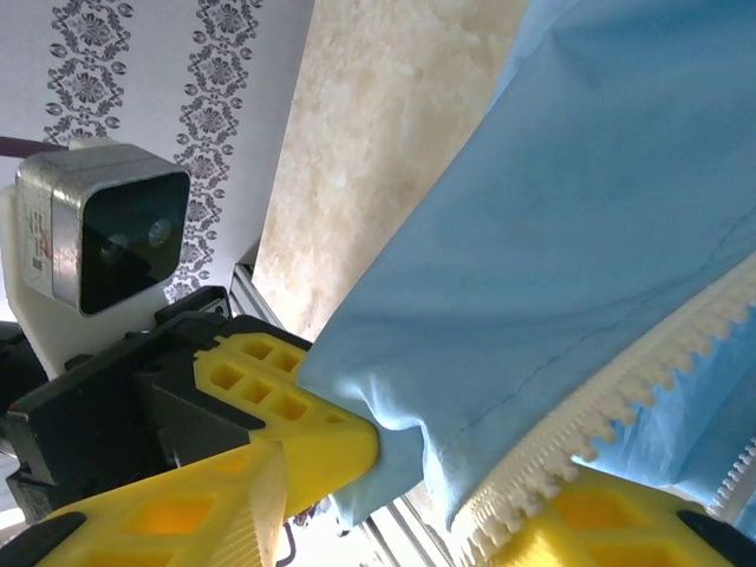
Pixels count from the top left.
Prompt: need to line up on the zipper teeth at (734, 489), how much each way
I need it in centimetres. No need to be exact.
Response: Right: 13 centimeters, then down: 6 centimeters

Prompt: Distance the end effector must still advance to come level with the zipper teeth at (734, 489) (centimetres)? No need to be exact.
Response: 5 centimeters

